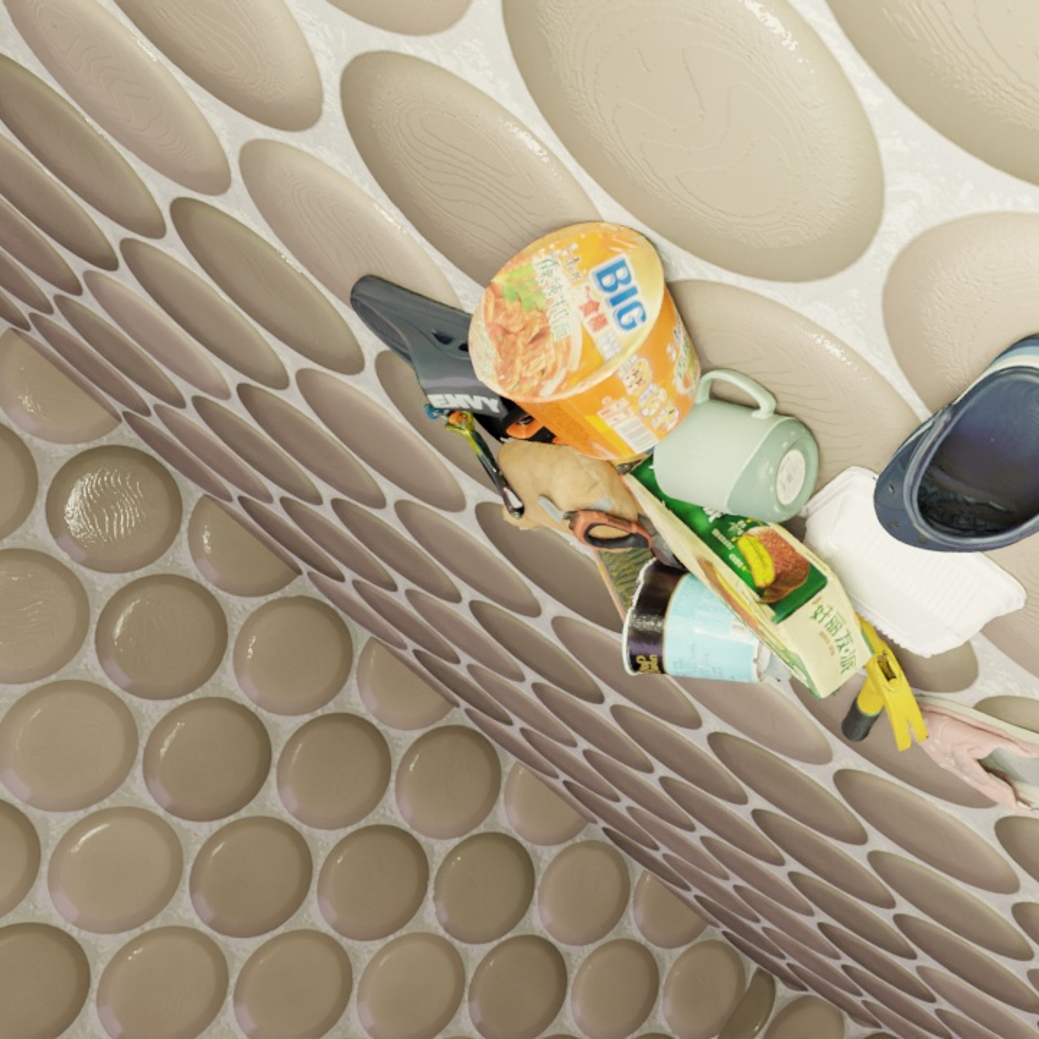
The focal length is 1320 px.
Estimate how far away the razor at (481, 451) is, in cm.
127.6
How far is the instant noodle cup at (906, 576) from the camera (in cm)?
105.5
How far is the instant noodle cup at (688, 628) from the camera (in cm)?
119.5
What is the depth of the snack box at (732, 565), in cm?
108.8
